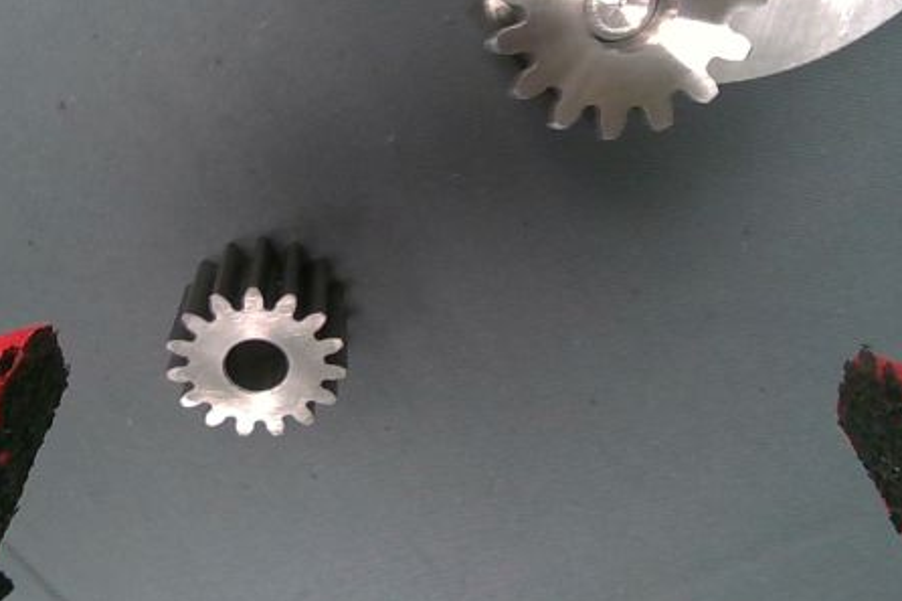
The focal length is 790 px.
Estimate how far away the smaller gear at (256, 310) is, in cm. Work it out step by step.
True size ≈ 4.4 cm
Edges: (256, 245), (256, 423)
Size in the image = 423 - 245 = 178 px
Distance = focal length · true size / size in the image = 790 · 4.4 / 178 = 19.5 cm
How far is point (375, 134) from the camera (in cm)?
18.9
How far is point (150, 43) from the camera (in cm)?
17.5
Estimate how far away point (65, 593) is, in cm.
24.1
